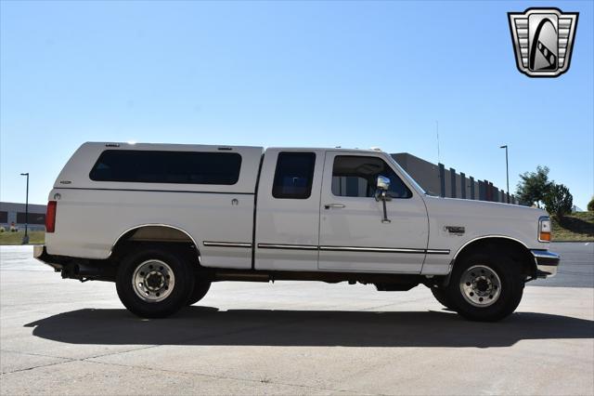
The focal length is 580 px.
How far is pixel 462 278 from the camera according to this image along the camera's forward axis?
7840 mm

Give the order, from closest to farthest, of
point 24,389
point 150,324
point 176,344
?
point 24,389
point 176,344
point 150,324

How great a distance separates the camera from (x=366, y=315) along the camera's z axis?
27.5 ft

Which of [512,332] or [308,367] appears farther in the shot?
[512,332]

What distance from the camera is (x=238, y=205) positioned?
7.84 metres

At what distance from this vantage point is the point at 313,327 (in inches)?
281

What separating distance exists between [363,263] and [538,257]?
2.36 meters

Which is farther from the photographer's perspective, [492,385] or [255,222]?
[255,222]

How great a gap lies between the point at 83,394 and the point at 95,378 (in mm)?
443

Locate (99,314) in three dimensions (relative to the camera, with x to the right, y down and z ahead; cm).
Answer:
(-277, 164, 820)

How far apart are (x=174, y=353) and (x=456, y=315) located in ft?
14.8

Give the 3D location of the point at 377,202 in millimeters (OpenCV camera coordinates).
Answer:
(1078, 56, 7832)

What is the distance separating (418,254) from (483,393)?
361cm

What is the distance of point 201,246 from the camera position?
785cm

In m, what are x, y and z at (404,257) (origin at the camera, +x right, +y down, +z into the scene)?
(1.43, 0.79, 7.78)

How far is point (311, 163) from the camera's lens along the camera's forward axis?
8.09 metres

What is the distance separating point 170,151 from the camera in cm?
806

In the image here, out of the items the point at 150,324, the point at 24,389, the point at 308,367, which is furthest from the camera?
the point at 150,324

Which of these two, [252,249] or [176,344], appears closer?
[176,344]

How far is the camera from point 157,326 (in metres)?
7.08

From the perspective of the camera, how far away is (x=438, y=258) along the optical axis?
25.5ft

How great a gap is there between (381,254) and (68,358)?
4111 mm

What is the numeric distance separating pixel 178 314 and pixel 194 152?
2263mm
